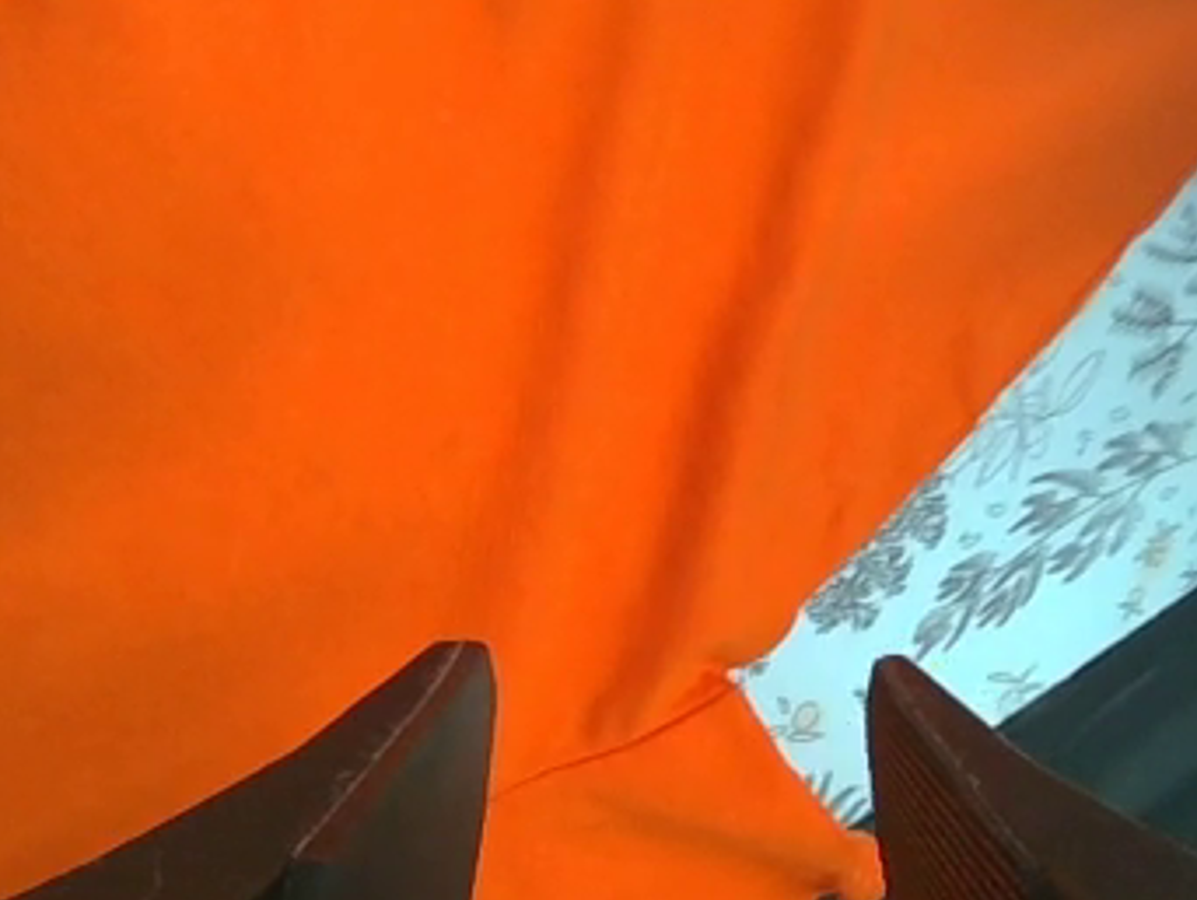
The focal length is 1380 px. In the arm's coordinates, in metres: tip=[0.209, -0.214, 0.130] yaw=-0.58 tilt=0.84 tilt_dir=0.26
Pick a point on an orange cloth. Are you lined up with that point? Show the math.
Orange cloth: pixel (274, 176)
Going straight down, the gripper lands at: (294, 470)
Offset right in the image ≈ 0.000 m
Offset up in the image ≈ 0.049 m
Image right, in the arm's axes = (cos(yaw), sin(yaw)) = (cos(-0.58), sin(-0.58)) = (0.836, -0.548)
Image up, in the arm's axes = (-sin(yaw), cos(yaw)) = (0.548, 0.836)
Move = offset right * image right + offset up * image up = 0.000 * (0.836, -0.548) + 0.049 * (0.548, 0.836) = (0.027, 0.041) m
Target = tip + move = (0.209, -0.214) + (0.027, 0.041) = (0.236, -0.173) m
Length of the move = sqrt(0.027^2 + 0.041^2) = 0.049 m
Lined up (within 0.02 m)? 0.049 >= 0.02, so no
